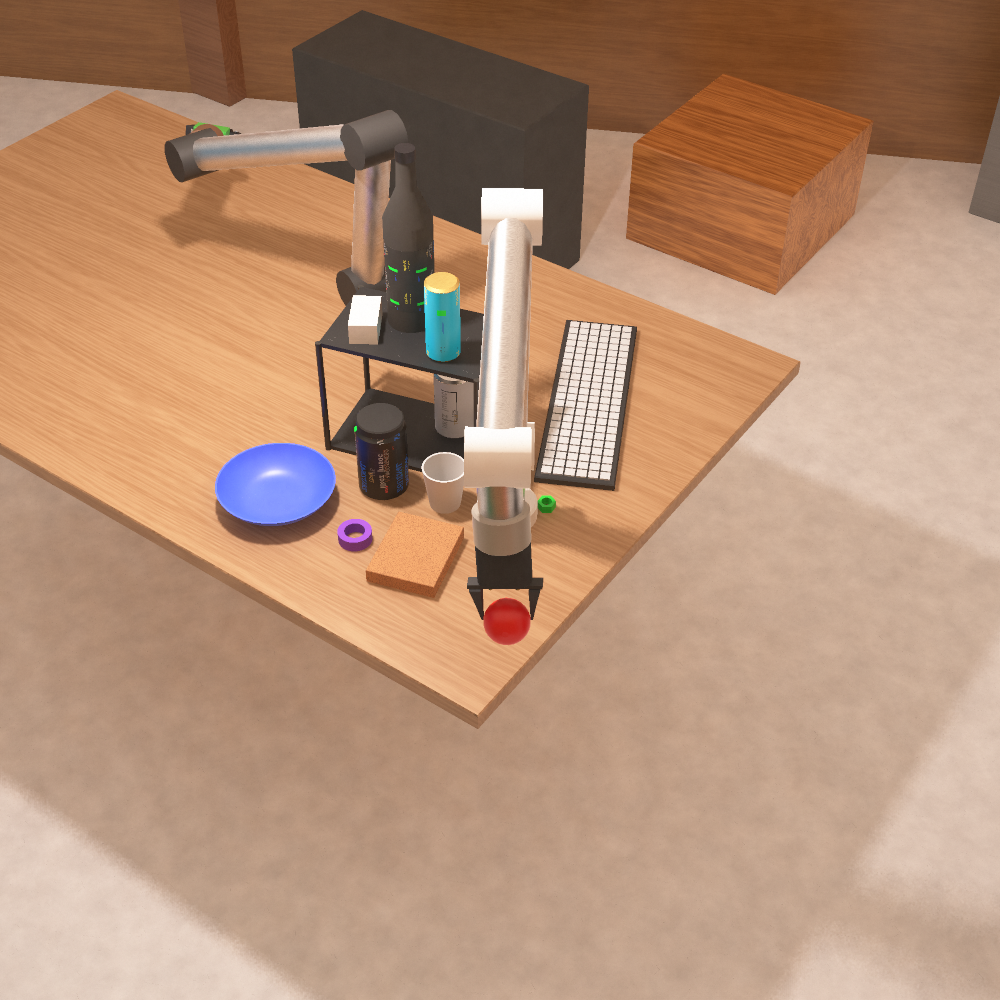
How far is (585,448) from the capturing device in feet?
7.71

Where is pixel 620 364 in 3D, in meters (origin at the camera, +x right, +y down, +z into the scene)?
(0.212, -0.238, 2.516)

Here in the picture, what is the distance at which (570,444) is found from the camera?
92.82 inches

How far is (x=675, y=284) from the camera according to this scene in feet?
13.35

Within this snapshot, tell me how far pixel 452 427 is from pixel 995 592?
1.49 m

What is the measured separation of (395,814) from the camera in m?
2.76

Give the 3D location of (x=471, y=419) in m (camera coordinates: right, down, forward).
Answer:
(-0.047, -0.133, 2.366)

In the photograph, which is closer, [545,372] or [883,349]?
[545,372]

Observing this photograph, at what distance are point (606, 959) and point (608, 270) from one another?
2.16 metres

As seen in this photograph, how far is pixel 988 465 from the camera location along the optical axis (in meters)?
3.52

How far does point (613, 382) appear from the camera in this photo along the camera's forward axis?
2.48m

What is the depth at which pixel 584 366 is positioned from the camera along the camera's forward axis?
8.230 ft

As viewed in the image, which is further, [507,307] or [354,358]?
[354,358]

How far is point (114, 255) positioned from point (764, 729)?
160.0 centimetres

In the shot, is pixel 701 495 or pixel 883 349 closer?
pixel 701 495

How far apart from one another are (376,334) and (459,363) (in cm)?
13.8

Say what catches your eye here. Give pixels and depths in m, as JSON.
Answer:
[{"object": "can", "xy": [453, 406], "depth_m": 2.326}, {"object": "keyboard", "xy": [587, 406], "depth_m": 2.433}]

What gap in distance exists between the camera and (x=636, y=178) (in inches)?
160.82
